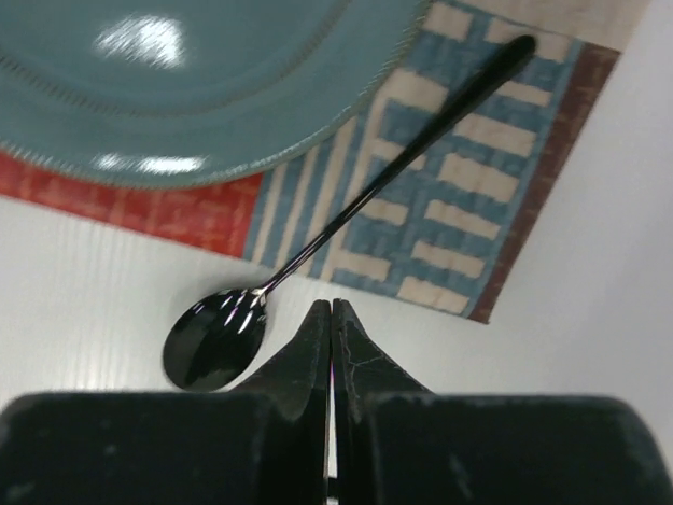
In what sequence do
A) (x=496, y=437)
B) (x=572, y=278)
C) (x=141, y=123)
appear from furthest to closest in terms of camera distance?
(x=572, y=278) → (x=141, y=123) → (x=496, y=437)

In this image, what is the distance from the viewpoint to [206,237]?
0.200 m

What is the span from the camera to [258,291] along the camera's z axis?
0.713 feet

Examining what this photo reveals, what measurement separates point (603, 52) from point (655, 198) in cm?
8.1

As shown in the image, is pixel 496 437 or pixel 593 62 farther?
pixel 593 62

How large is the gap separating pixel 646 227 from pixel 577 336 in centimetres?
6.5

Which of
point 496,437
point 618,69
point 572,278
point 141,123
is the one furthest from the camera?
point 572,278

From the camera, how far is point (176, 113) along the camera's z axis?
17.6 centimetres

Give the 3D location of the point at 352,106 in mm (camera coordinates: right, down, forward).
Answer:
(6, -55, 175)

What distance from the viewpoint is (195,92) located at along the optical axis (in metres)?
0.175

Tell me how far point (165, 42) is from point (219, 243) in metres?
0.081

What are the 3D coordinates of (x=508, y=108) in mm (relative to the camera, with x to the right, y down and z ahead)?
(71, -60, 192)

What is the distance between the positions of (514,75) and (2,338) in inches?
10.33

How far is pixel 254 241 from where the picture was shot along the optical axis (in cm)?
20.2

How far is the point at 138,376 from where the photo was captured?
237 millimetres

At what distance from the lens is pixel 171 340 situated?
20.7 centimetres

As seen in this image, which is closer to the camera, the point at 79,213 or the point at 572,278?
the point at 79,213

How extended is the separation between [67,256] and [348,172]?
0.436 feet

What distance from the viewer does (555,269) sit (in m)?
0.231

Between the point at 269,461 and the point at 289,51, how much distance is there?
162 mm

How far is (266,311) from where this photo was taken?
0.227 m

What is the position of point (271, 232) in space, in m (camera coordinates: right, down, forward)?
(-0.028, -0.009, 0.200)

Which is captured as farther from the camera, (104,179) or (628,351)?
(628,351)
